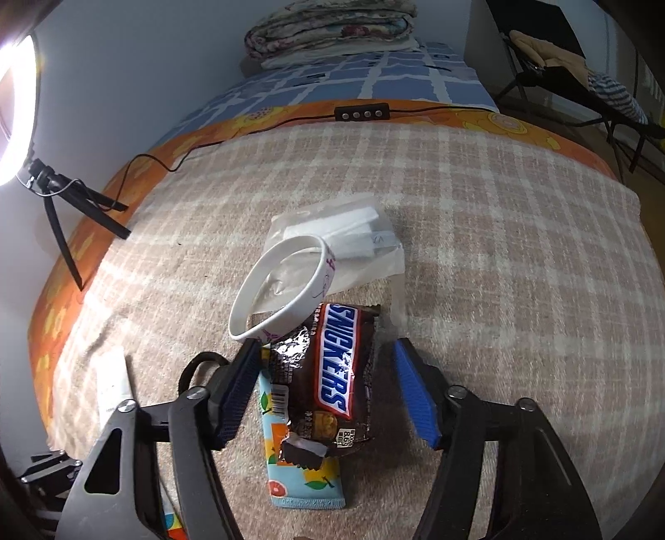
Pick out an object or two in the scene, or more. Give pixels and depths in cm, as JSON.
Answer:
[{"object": "single brown candy-bar wrapper", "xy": [332, 374], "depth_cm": 9.9}]

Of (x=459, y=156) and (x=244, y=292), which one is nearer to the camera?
(x=244, y=292)

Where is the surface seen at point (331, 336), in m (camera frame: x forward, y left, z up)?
(0.108, -0.002, -0.026)

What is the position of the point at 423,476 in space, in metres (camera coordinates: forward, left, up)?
(0.084, -0.044, -0.091)

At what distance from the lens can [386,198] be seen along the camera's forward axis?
0.582 feet

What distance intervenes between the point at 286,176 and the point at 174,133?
0.670m

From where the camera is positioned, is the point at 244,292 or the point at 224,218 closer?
the point at 244,292

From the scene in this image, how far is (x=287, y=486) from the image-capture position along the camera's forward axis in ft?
0.296

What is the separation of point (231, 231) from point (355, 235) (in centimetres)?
10.4

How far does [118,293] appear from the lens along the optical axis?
19.5 centimetres

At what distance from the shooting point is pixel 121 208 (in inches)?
12.28

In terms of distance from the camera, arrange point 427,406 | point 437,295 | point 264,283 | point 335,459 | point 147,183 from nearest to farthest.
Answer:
point 427,406 → point 335,459 → point 437,295 → point 264,283 → point 147,183

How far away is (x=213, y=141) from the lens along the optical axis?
13.92 inches

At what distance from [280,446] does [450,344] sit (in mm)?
93

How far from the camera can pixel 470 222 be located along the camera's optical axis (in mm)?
151

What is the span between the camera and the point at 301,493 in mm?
87

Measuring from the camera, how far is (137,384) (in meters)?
0.137

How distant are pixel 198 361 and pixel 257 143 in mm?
241
